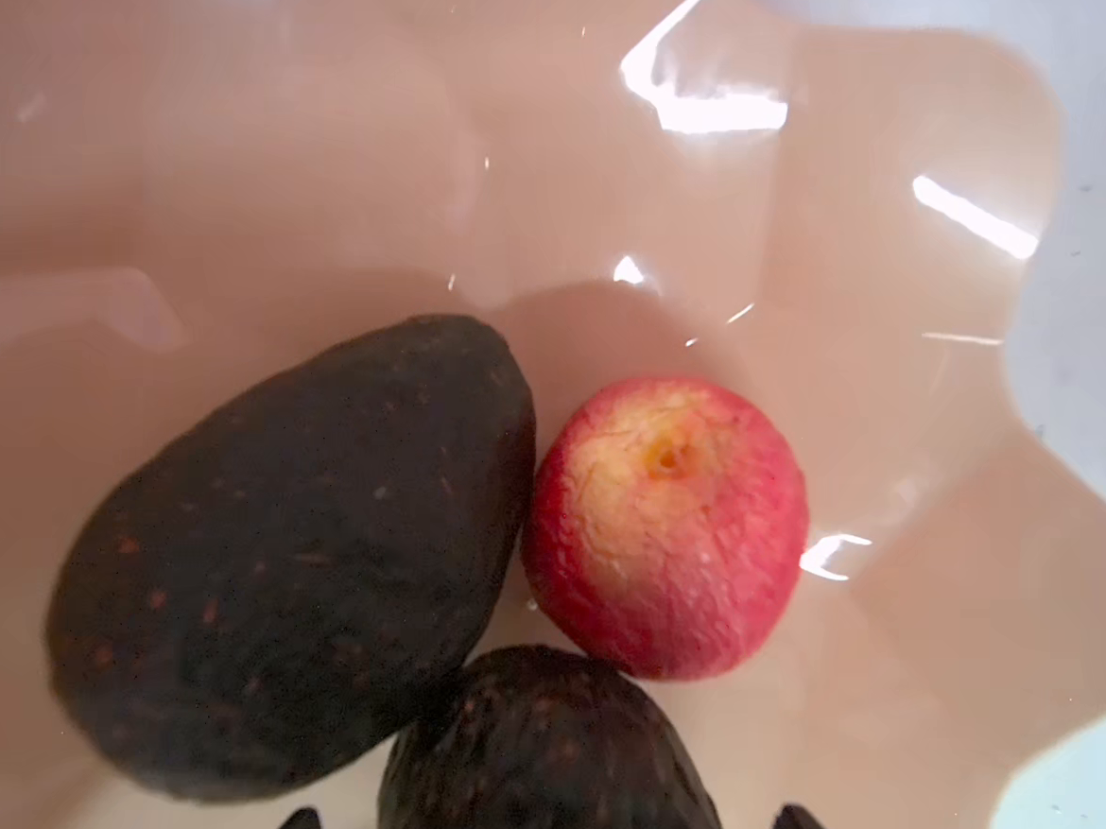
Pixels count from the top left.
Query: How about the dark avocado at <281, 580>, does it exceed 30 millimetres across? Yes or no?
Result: yes
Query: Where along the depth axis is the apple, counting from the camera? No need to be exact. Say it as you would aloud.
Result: one hundred four millimetres
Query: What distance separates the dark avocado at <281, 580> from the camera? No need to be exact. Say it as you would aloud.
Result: eighty-five millimetres
